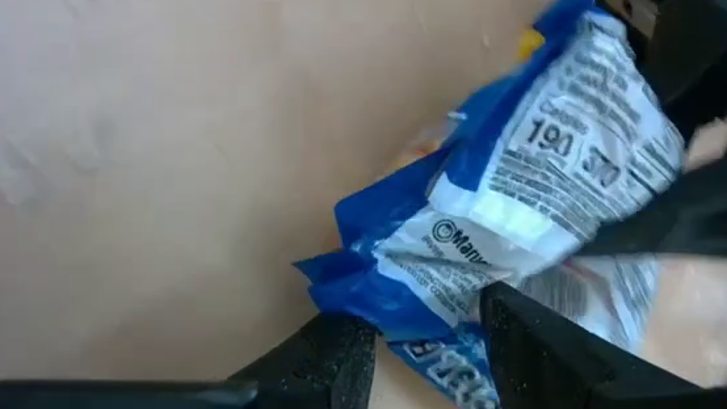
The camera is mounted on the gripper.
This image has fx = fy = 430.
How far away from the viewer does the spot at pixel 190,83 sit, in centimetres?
It's 9.5 cm away.
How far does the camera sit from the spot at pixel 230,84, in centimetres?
The depth is 10.0 cm.
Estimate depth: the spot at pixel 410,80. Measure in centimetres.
Looks like 13.9 cm.
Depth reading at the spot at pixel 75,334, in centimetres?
The camera is 7.9 cm from the spot at pixel 75,334.
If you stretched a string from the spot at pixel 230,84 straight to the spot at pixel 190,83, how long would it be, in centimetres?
approx 0.9 cm
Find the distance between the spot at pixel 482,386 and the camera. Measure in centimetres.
Maybe 10.1 cm.
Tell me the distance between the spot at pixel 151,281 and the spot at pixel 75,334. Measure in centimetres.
~1.5 cm
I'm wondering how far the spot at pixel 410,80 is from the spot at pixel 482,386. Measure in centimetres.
Around 9.4 cm.
